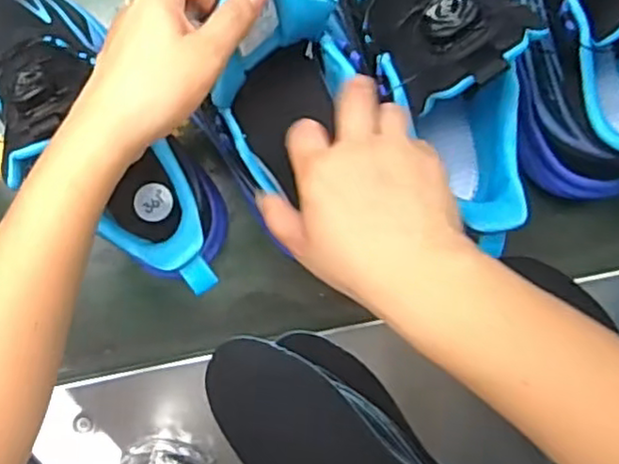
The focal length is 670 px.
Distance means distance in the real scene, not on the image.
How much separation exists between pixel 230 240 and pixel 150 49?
0.686 feet

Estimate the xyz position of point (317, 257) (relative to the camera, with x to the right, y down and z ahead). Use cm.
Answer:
(0.1, 1.3, 33.3)

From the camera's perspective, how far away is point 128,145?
0.303 m

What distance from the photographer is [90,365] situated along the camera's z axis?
481 millimetres

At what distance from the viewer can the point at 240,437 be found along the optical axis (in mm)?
452

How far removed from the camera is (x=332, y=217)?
1.068 ft

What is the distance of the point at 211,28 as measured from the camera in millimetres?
328

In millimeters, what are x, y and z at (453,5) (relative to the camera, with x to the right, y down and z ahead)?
(66, -111, 374)

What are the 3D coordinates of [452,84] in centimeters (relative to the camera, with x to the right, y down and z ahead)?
(6.8, -7.3, 37.9)

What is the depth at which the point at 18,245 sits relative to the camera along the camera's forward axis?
0.272 meters

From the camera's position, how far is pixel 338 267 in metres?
0.325

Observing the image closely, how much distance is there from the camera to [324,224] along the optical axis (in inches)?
12.91

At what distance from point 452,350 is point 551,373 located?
0.037m

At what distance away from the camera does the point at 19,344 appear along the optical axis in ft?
0.864
